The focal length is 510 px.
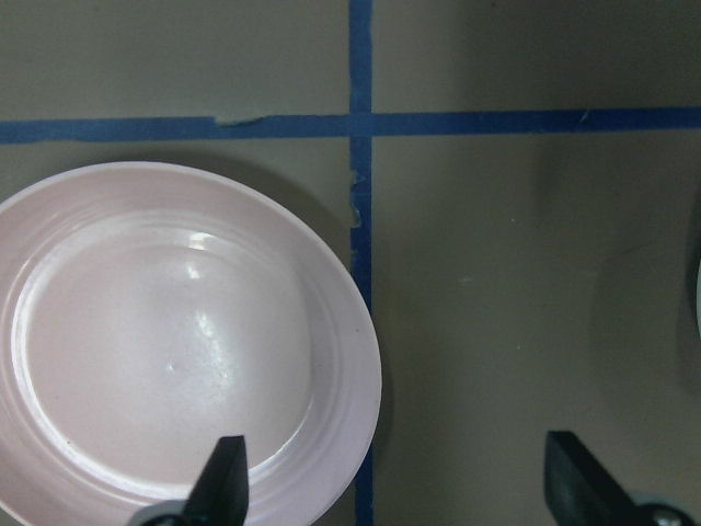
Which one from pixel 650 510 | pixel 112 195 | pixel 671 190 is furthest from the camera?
pixel 671 190

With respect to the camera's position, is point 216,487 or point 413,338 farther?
point 413,338

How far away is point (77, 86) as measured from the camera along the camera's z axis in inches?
8.61

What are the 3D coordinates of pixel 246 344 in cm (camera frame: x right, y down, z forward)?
(-5.2, 3.9, 24.8)

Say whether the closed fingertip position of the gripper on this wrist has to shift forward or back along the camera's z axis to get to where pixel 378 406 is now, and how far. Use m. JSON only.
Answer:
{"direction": "forward", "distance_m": 0.079}

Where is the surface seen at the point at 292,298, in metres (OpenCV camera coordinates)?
(-0.029, 0.016, 0.245)

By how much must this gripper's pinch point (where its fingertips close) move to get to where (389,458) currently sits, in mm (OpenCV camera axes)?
(7, 47, 113)

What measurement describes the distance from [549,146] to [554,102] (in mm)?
19

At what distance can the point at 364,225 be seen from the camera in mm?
239

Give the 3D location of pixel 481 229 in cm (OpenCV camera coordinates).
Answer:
(6.1, -1.7, 24.2)

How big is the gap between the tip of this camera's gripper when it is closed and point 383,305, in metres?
0.10

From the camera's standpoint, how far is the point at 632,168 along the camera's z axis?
0.24m

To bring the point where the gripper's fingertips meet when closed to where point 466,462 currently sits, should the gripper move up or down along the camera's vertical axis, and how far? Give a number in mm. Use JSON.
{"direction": "down", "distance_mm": 50}

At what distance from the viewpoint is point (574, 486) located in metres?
0.13

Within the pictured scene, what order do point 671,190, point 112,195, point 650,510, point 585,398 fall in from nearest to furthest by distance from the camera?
point 650,510 → point 112,195 → point 671,190 → point 585,398

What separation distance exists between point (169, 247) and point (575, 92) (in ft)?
0.65

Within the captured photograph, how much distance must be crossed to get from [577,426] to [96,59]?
11.56 inches

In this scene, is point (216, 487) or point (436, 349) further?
point (436, 349)

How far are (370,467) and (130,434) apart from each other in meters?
0.12

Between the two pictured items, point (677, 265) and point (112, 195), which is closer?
point (112, 195)

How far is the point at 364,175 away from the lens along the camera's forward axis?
9.18 inches

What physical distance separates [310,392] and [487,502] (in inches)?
4.77

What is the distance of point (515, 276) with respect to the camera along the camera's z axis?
0.815 ft

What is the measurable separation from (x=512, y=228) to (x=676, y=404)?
0.14m

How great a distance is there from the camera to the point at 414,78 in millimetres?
223

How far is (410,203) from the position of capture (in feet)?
0.78

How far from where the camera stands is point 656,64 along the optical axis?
0.23 metres
